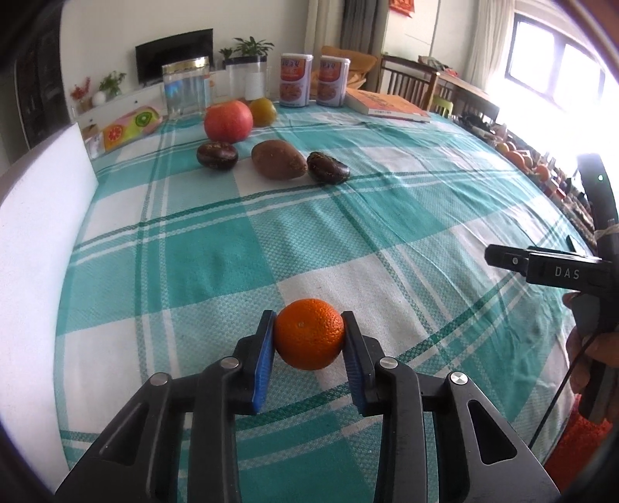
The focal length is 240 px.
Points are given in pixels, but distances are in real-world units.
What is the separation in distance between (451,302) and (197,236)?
20.3 centimetres

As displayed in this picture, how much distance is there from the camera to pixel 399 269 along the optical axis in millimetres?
169

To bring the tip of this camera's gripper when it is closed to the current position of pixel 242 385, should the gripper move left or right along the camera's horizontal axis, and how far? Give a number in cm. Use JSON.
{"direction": "left", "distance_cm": 2.1}

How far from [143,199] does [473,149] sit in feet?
2.068

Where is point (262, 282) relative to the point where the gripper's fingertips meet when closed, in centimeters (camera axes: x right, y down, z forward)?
(-2.9, -1.8, 2.4)

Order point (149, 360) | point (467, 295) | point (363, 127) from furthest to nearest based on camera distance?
1. point (363, 127)
2. point (467, 295)
3. point (149, 360)

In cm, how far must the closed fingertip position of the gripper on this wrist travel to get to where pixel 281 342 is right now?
3.4

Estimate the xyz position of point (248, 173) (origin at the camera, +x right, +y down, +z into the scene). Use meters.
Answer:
(-0.061, -0.088, 0.238)

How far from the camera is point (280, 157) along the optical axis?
0.208 metres

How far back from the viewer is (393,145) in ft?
1.089

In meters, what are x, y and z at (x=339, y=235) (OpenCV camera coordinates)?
(0.026, -0.016, 0.189)

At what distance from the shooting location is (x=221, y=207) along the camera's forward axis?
20.0cm

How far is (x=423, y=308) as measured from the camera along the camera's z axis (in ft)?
0.487

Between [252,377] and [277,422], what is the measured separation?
2.16 inches

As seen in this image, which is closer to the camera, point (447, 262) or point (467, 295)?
point (467, 295)

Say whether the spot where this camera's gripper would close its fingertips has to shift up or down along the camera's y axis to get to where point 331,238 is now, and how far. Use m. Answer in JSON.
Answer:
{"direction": "up", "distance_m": 0.048}

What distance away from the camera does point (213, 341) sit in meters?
0.125

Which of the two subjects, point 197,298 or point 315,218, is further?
point 315,218

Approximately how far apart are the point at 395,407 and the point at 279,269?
4.79 inches

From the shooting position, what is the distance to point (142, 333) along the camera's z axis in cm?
11.9

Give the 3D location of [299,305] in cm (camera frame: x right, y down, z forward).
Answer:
(-0.3, 2.2, 10.8)

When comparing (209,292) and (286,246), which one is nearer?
(209,292)

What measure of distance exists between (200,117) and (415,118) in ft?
1.567

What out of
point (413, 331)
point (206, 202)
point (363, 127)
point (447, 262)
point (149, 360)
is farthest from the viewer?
point (363, 127)

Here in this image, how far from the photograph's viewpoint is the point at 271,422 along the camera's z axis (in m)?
0.099

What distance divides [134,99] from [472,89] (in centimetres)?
335.6

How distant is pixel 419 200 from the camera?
0.777 ft
